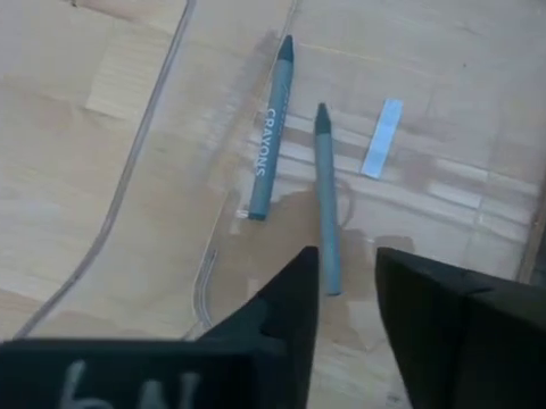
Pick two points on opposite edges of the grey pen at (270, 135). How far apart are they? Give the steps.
True span ≈ 9.0 cm
Opposite edges: (256, 220), (288, 35)
Apparent span = √((288 − 256)² + (220 − 35)²) = 188 px
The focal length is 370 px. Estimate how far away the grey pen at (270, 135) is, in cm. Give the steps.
Depth = focal length × true span / apparent span = 370 × 9.0 / 188 = 17.7 cm
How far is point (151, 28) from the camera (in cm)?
18.1
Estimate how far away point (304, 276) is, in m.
0.08
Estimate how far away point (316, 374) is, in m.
0.17
